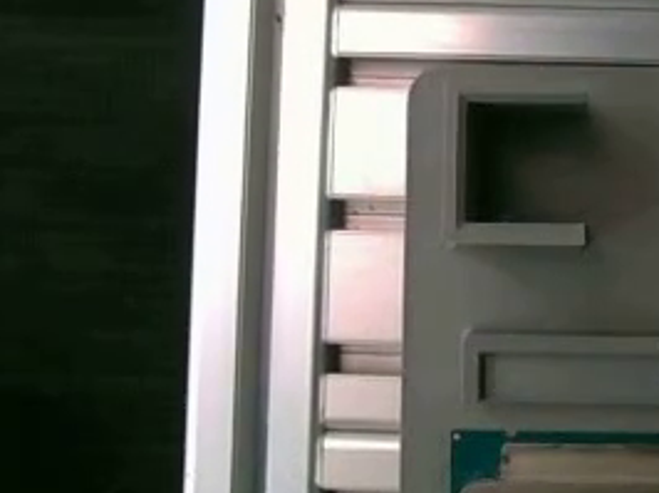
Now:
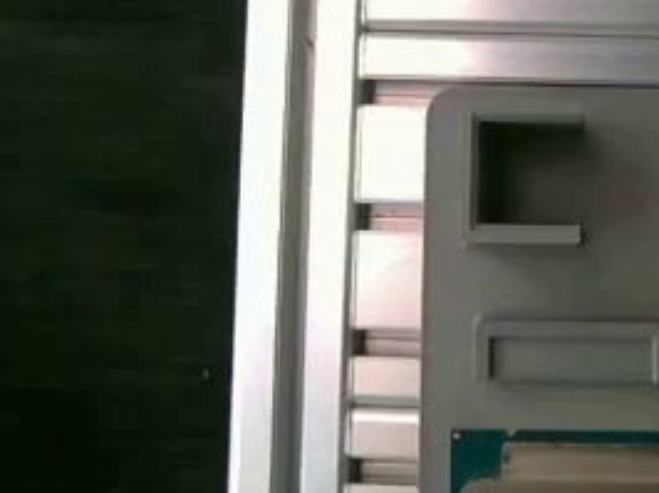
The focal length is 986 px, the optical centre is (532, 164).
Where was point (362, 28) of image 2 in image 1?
[336, 0]
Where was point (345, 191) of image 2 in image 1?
[316, 185]
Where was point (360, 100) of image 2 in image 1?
[333, 81]
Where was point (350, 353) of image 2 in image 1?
[321, 369]
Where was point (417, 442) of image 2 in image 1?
[397, 470]
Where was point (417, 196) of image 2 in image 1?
[398, 191]
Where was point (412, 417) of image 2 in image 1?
[391, 443]
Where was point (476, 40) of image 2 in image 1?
[465, 13]
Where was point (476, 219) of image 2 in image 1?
[464, 216]
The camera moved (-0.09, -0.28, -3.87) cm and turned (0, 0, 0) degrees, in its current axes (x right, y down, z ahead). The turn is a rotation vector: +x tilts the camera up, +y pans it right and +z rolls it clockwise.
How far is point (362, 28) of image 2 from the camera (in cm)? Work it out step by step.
In image 1: (336, 0)
Lens distortion: small
With the camera's turn undone = (336, 0) rotated by (0, 0, 0) degrees = (336, 0)
Shift in y = 0 - 28 = -28 px
Pixels from centre = 0 - 164 = -164 px
Depth = (focal length * move down - pixels from centre * move ahead) / shift = (986 * (-0.28) - (-164) * (-3.87)) / (-28) = (-276.08 - 634.68) / (-28) = -910.76 / (-28) = 32.5 cm
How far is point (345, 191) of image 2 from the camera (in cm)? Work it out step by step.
In image 1: (316, 185)
Lens distortion: small
With the camera's turn undone = (316, 185) rotated by (0, 0, 0) degrees = (316, 185)
Shift in x = 316 - 345 = -29 px
Pixels from centre = 316 - 532 = -216 px
Depth = (focal length * move right - pixels from centre * move ahead) / shift = (986 * (-0.09) - (-216) * (-3.87)) / (-29) = (-88.74 - 835.92) / (-29) = -924.66 / (-29) = 31.9 cm
